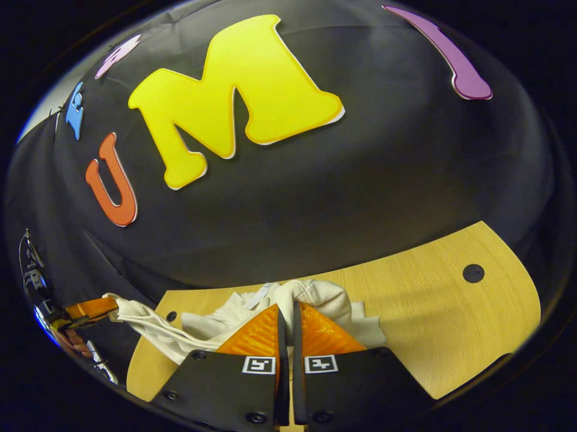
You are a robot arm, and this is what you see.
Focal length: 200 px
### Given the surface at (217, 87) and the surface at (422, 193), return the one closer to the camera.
surface at (217, 87)

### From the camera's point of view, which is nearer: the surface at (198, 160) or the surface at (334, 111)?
surface at (334, 111)

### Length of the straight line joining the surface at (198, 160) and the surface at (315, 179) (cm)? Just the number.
21.7

